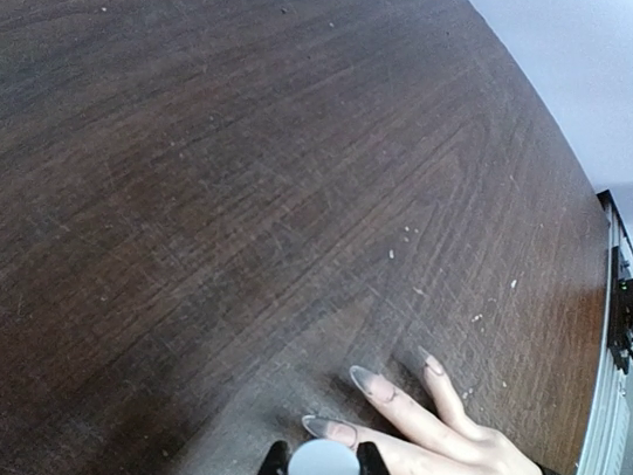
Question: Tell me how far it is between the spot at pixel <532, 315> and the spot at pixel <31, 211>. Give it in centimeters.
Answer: 31.5 centimeters

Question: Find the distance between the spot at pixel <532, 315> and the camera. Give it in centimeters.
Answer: 26.8 centimeters

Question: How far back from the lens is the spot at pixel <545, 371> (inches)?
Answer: 10.1 inches

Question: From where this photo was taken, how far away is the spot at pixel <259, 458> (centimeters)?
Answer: 12.8 centimeters

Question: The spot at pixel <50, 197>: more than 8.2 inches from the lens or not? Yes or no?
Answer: no

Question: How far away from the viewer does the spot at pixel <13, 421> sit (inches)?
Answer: 3.4 inches

